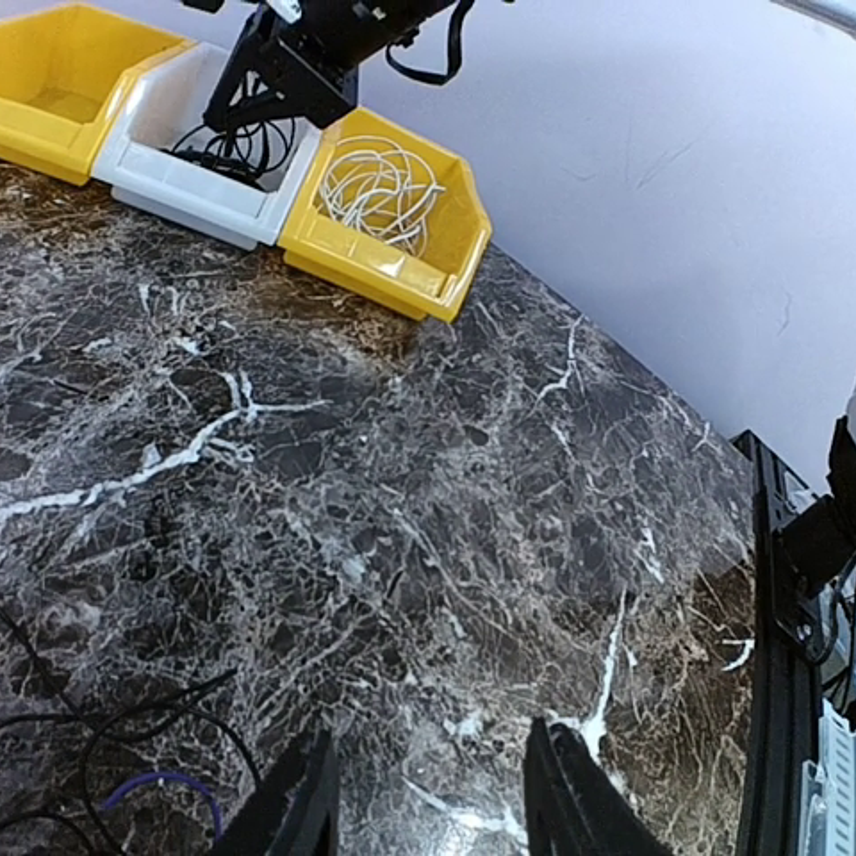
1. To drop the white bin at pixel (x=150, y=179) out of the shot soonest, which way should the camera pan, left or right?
right
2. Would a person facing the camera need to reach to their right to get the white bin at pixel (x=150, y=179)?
yes
